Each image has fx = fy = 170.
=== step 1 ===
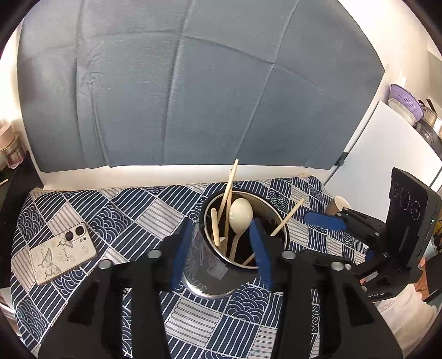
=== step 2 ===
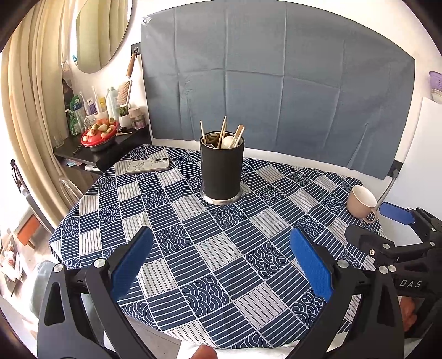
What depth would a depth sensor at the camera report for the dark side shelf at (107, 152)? 0.557 m.
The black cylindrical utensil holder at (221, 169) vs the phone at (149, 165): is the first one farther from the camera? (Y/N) N
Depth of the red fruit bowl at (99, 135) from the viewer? Depth: 0.523 m.
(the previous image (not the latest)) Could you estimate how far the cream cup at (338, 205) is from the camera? The cream cup at (338, 205) sits about 0.457 m away.
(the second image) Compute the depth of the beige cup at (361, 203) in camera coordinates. Close to 0.351 m.
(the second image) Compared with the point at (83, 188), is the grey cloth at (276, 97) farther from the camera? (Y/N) N
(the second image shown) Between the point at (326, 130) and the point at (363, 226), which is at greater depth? Looks like the point at (326, 130).
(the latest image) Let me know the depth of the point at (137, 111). The depth is 0.680 m.
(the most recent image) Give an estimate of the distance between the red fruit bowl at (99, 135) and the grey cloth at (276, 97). My estimate is 0.679 m.
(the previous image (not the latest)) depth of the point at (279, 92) Somewhere near 0.357 m.
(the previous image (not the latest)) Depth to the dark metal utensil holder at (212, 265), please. It's 0.152 m away.
